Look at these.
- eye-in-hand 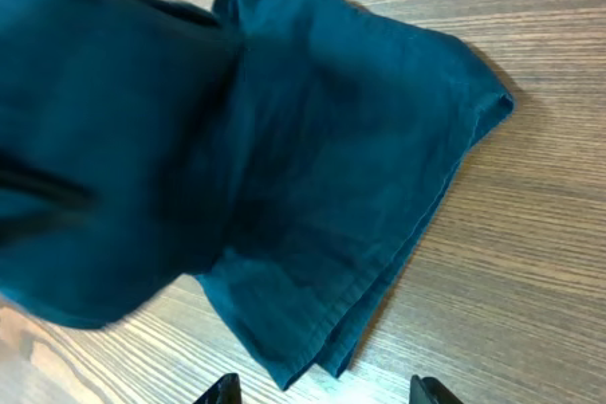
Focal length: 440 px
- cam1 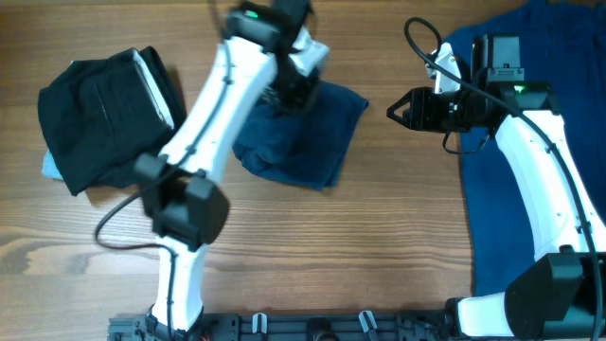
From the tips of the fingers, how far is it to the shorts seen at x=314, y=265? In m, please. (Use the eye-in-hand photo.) About 0.231 meters
